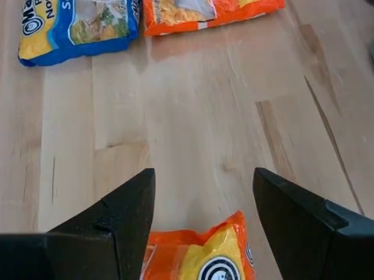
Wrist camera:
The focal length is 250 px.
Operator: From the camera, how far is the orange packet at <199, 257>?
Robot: 13.7 cm
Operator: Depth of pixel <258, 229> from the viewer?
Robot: 16.7 cm
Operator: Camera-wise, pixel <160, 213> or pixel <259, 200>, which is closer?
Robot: pixel <259, 200>
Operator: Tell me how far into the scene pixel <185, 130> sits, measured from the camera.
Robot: 19.7 cm
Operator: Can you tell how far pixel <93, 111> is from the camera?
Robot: 21.2 cm
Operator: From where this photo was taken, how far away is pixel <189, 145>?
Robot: 19.2 cm
